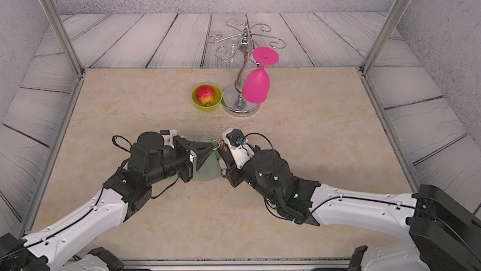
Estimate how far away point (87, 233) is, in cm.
50.0
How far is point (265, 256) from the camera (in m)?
0.802
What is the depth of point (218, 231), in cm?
83.5
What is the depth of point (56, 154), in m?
0.999
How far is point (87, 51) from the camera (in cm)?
120.7
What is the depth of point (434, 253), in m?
0.426
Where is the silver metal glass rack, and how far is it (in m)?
(244, 34), 0.906 m
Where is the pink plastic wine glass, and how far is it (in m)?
(257, 83), 0.911 m
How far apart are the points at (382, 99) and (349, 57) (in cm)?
20.6
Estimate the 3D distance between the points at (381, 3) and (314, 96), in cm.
39.2
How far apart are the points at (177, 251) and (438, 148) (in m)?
0.806
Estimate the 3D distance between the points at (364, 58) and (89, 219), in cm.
116.7
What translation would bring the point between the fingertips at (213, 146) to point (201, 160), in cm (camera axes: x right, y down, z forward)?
-3.1, 2.5, -4.5
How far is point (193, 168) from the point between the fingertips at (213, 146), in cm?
8.8
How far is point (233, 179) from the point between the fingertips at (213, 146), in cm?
9.9
